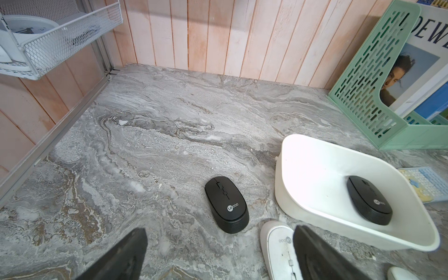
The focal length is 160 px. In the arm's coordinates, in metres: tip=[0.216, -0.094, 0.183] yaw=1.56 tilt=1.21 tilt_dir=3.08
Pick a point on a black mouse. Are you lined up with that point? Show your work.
Black mouse: pixel (226, 199)
Where the gripper would land, going straight down: (205, 268)
Offset right in the image ≈ 0.029 m
Offset up in the image ≈ 0.082 m
Image right, in the arm's axes = (cos(yaw), sin(yaw)) = (cos(1.56), sin(1.56)) = (0.011, 1.000)
Image up, in the arm's axes = (-sin(yaw), cos(yaw)) = (-1.000, 0.011)
Move = offset right × image right + offset up × image up = 0.029 × (0.011, 1.000) + 0.082 × (-1.000, 0.011) = (-0.082, 0.030) m
Goal = tip + move = (0.216, -0.094) + (-0.082, 0.030) = (0.134, -0.064) m
Distance to move = √((-0.082)² + 0.030²) = 0.087 m
Lined up (within 0.02 m)? 0.087 ≥ 0.02, so no
